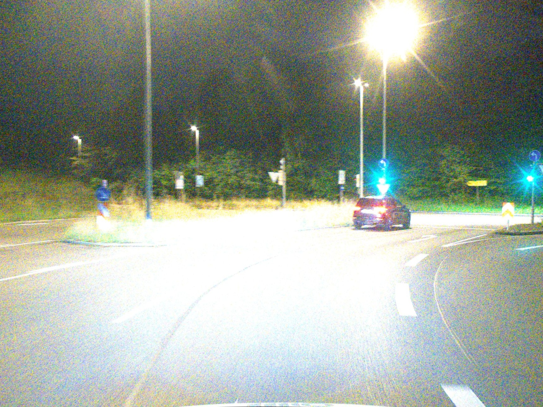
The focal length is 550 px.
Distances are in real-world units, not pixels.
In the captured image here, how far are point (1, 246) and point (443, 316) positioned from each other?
11943 mm

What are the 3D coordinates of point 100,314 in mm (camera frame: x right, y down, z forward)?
(-2155, 1341, 6890)

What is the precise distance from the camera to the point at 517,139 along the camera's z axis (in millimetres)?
59130

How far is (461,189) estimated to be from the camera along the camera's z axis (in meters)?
58.9

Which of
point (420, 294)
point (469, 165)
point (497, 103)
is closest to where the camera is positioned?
point (420, 294)

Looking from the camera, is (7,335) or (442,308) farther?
(442,308)

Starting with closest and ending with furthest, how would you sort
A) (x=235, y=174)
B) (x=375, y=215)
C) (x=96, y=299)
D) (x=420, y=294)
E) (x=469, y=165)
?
(x=96, y=299) < (x=420, y=294) < (x=375, y=215) < (x=469, y=165) < (x=235, y=174)

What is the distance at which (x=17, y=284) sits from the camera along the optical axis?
8788 millimetres

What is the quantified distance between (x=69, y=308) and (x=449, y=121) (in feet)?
201

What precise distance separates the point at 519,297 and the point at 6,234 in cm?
1600

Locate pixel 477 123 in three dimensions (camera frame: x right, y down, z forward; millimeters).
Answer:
(21994, -8119, 58852)

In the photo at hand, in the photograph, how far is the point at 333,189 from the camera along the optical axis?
67373mm

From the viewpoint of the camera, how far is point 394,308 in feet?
26.3

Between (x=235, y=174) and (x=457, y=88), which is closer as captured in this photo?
(x=457, y=88)

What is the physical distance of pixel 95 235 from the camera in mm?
15563

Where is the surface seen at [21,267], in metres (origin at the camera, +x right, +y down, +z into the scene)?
(-4.91, 1.20, 10.70)

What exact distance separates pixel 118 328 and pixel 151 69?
11788mm

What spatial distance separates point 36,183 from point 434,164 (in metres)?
43.3

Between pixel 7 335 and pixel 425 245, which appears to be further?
pixel 425 245

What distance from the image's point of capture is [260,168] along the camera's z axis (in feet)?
241

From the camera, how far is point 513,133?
5666 cm

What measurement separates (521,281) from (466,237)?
11917 mm

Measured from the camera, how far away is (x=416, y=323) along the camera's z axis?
7.08m
